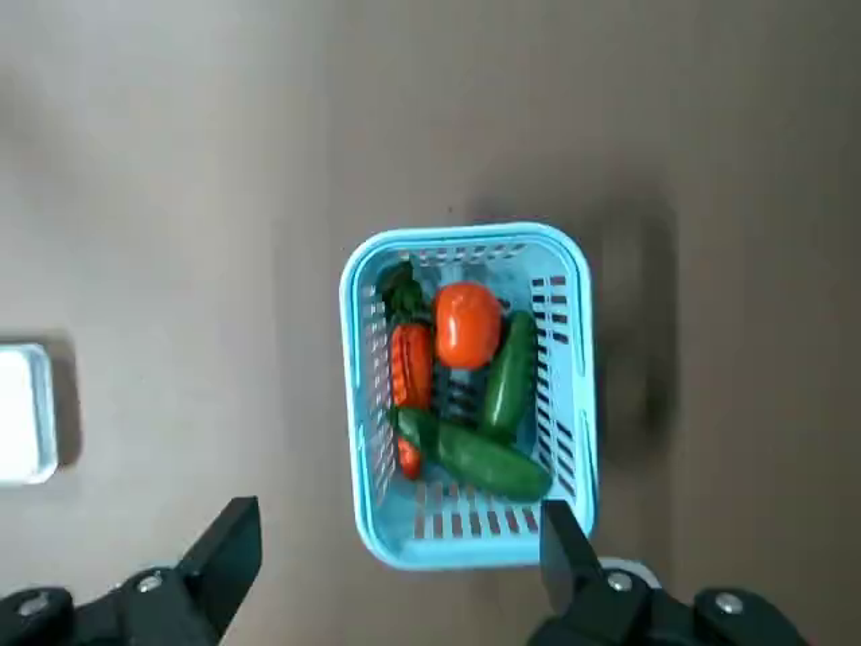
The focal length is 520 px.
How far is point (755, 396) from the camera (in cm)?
57.1
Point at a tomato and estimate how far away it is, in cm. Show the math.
Location: (464, 323)
Opposite edges: (468, 281), (468, 370)
Size in the image = 370 − 281 = 89 px
Real size ≈ 8.5 cm
Depth = focal length × real size ÷ size in the image = 520 × 8.5 ÷ 89 = 49.7 cm
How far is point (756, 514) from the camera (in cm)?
57.9
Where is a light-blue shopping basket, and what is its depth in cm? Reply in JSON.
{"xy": [571, 337], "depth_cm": 43.3}
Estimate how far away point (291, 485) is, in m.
0.576
